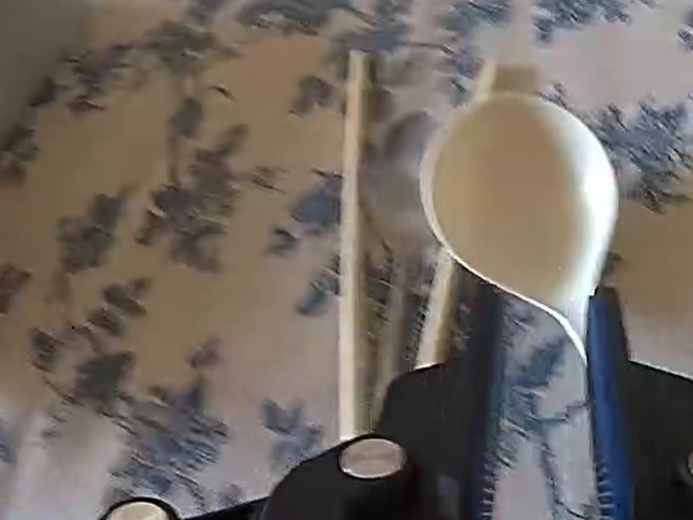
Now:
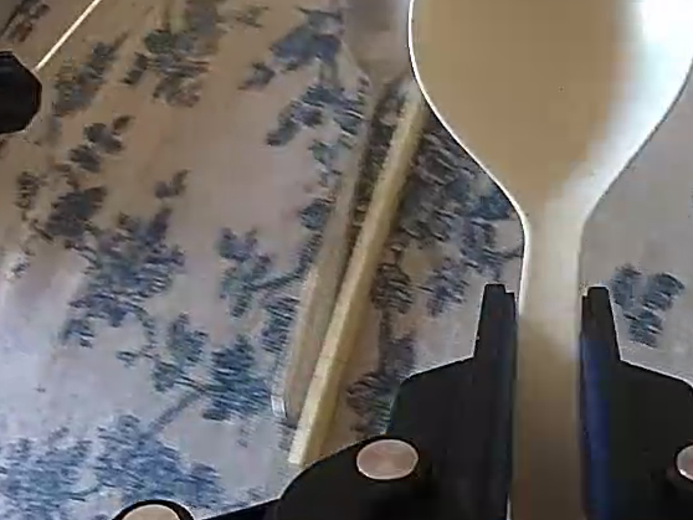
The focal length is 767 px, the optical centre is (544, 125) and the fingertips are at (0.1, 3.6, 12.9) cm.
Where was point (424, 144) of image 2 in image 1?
[459, 315]
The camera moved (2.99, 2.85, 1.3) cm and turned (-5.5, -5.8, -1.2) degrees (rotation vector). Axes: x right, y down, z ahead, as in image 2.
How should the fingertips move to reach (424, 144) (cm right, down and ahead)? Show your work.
Same point in image 1: (459, 315)
Lens distortion: small
Without the rotation = (459, 315) rotated by (5.5, 5.8, 1.2) degrees = (535, 237)
Shift in x = 535 - 424 = 111 px
Pixels from centre = 535 - 544 = -9 px
Depth = (focal length * move right - pixels from centre * move ahead) / shift = (767 * 2.99 - (-9) * 1.3) / 111 = (2293.33 - (-11.7)) / 111 = 2305.03 / 111 = 20.8 cm
Right of the camera = (x - centre x) * depth / focal length = (424 - 544) * 20.8 / 767 = -3.3 cm
Down from the camera = (y - centre y) * depth / focal length = (144 - 125) * 20.8 / 767 = 0.5 cm
Offset = (right, down, depth) - fingertips = (-3.3, 0.5, 20.8) - (0.1, 3.6, 12.9) = (-3.4, -3.1, 7.9) cm
Between the fingers? no
